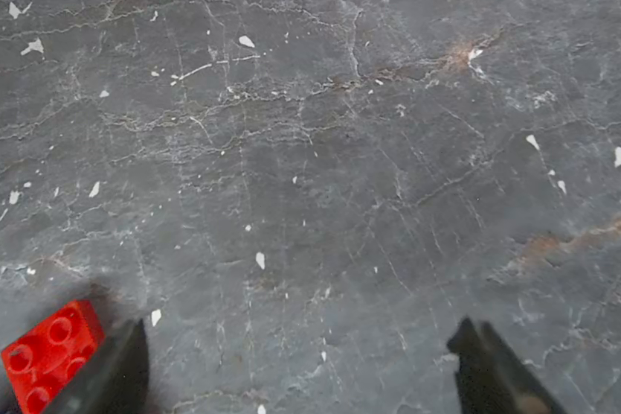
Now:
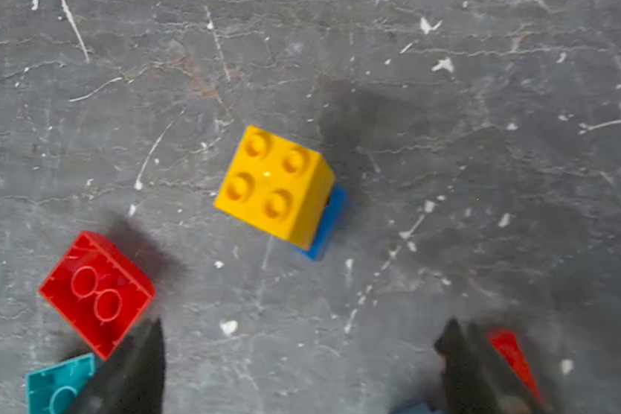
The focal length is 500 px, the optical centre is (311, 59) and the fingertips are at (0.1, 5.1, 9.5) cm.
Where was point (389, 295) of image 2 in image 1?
out of view
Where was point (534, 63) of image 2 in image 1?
[128, 27]
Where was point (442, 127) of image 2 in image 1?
[29, 111]
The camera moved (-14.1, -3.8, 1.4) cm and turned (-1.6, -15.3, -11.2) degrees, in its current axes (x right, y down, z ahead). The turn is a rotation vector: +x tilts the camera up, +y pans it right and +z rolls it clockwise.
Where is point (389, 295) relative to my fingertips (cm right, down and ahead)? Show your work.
Match in image 1: out of view, so can't triangulate
Estimated depth ≈ 24.0 cm
Right of the camera ≈ 3.7 cm
Down from the camera ≈ 10.6 cm
From the fingertips = (right, down, depth) − fingertips = (3.7, 10.6, 24.0) − (0.1, 5.1, 9.5) = (3.6, 5.5, 14.5) cm
If I closed now, would that point be between the fingertips? no
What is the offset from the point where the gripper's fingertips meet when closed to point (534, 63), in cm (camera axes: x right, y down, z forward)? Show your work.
Match in image 1: (128, 27)
Lens distortion: small
Without the rotation = (128, 27) rotated by (1.6, 15.3, 11.2) degrees = (278, -5)
Disparity in x = 278 − 534 = -256 px
Pixels from centre = 278 − 311 = -33 px
Depth = (focal length × move right − pixels from centre × move ahead) ÷ disparity = (500 × (-14.1) − (-33) × 1.4) ÷ (-256) = (-7050 − (-46.2)) ÷ (-256) = -7003.8 ÷ (-256) = 27.4 cm
Right of the camera = (x − centre x) × depth ÷ focal length = (534 − 311) × 27.4 ÷ 500 = 12.2 cm
Down from the camera = (y − centre y) × depth ÷ focal length = (63 − 59) × 27.4 ÷ 500 = 0.2 cm
From the fingertips = (right, down, depth) − fingertips = (12.2, 0.2, 27.4) − (0.1, 5.1, 9.5) = (12.1, -4.9, 17.9) cm
If I closed now, would that point be between the fingertips? no
